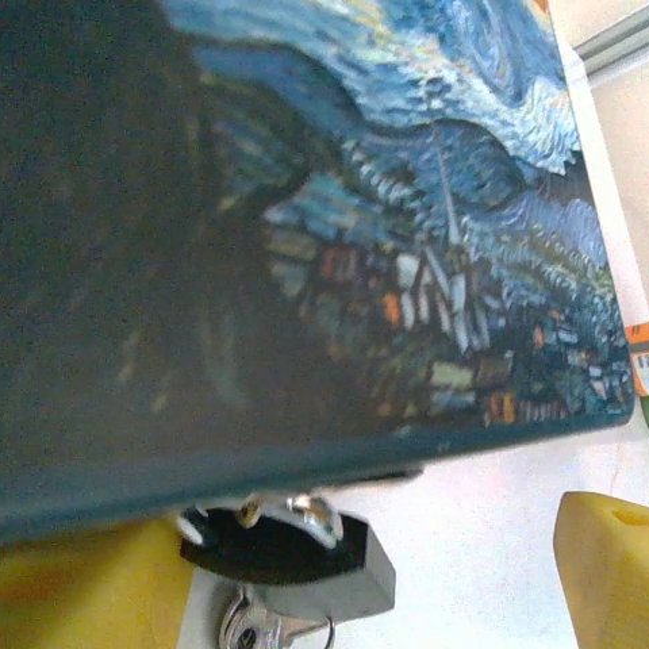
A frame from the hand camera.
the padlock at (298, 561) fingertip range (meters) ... 0.015
